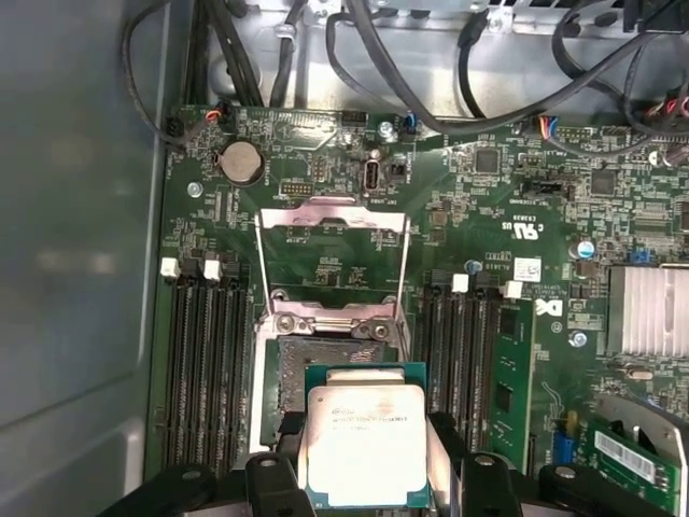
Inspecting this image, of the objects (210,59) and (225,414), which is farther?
(210,59)

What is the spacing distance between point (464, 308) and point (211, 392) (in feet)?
0.429

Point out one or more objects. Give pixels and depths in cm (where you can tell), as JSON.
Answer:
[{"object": "cpu cover", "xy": [333, 209]}, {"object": "green motherboard", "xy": [505, 217], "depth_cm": 21.2}, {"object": "coin battery", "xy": [241, 162], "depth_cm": 21.1}]

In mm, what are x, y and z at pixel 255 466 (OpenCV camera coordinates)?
(-21, 50, 105)

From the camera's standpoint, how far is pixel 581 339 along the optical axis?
207 mm

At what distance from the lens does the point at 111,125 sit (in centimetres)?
17.3

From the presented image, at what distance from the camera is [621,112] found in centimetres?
22.3

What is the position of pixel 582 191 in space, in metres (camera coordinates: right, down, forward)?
(0.120, -0.036, 0.212)

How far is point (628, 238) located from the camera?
21.0cm

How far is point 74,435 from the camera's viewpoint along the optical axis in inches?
6.33

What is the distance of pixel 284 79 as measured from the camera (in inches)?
9.11

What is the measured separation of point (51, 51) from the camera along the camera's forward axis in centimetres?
13.6

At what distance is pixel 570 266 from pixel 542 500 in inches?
5.42

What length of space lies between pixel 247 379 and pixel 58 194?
11.6 cm

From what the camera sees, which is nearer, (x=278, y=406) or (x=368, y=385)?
(x=368, y=385)

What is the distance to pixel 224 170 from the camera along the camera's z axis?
21.1 cm

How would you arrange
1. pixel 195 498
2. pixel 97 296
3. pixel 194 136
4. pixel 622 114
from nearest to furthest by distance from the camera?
pixel 195 498, pixel 97 296, pixel 194 136, pixel 622 114

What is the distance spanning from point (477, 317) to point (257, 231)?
11.4 centimetres
